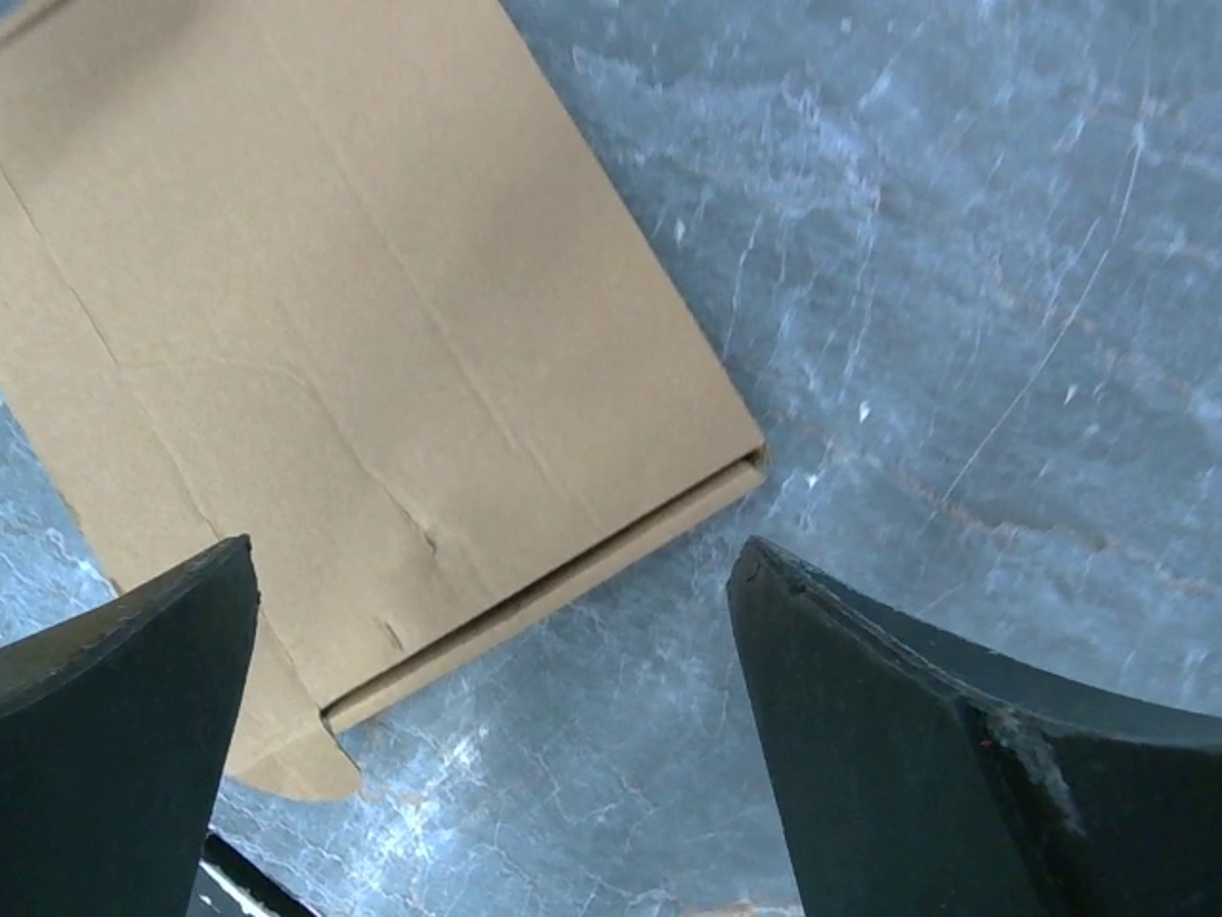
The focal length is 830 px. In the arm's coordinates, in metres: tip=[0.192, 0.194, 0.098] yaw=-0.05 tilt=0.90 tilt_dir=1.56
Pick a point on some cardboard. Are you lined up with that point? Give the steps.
Cardboard: pixel (327, 319)
Where the gripper would land if it went straight down: (505, 529)
Error right in the picture: about -0.046 m
Error up in the picture: about 0.054 m
Picture right, in the arm's axes = (cos(yaw), sin(yaw)) = (cos(-0.05), sin(-0.05)) = (0.999, -0.050)
Picture up, in the arm's axes = (-sin(yaw), cos(yaw)) = (0.050, 0.999)
Move = error right * picture right + error up * picture up = -0.046 * (0.999, -0.050) + 0.054 * (0.050, 0.999) = (-0.043, 0.056) m
Target = tip + move = (0.192, 0.194) + (-0.043, 0.056) = (0.149, 0.250) m
Length of the move = sqrt((-0.043)^2 + 0.056^2) = 0.071 m
Lined up (within 0.02 m)? 0.071 >= 0.02, so no
